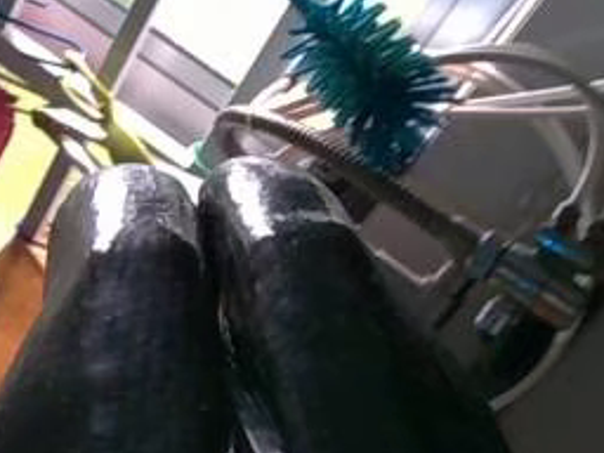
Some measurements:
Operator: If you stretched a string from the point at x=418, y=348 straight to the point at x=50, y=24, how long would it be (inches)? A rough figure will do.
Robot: About 29in apart.
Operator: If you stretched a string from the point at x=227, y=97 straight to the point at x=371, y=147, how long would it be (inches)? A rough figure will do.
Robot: About 12in apart.
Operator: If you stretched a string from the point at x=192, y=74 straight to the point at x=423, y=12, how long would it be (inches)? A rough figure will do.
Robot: About 7in apart.
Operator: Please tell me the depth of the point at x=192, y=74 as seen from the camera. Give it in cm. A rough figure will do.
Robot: I'd estimate 74cm.
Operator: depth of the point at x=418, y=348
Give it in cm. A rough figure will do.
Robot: Its depth is about 7cm.
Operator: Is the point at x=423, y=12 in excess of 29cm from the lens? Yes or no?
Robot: yes
